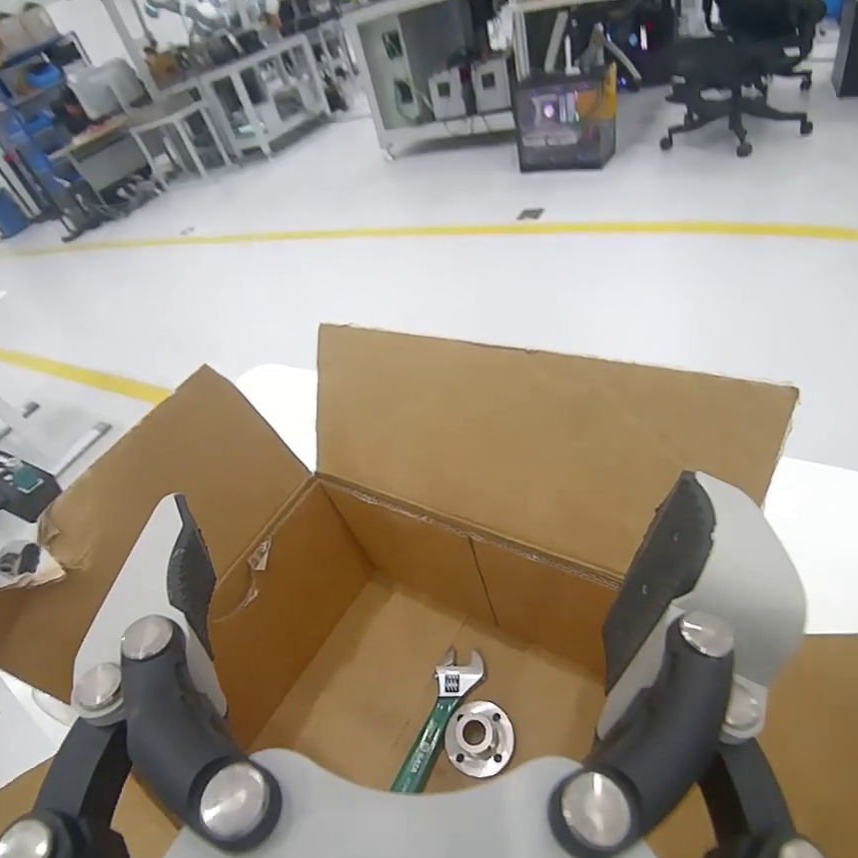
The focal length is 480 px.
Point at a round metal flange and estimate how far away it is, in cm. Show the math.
Position in the image: (483, 730)
Edges: (453, 766), (505, 714)
Size in pixels = √((505 − 453)² + (766 − 714)²) = 74 px
Physical size ≈ 5.7 cm
Depth = focal length × physical size ÷ size in pixels = 480 × 5.7 ÷ 74 = 37.0 cm
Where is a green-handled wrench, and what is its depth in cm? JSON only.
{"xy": [432, 729], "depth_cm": 39.1}
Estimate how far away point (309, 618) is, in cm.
44.2
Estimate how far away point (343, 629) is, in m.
0.475
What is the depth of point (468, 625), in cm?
44.6
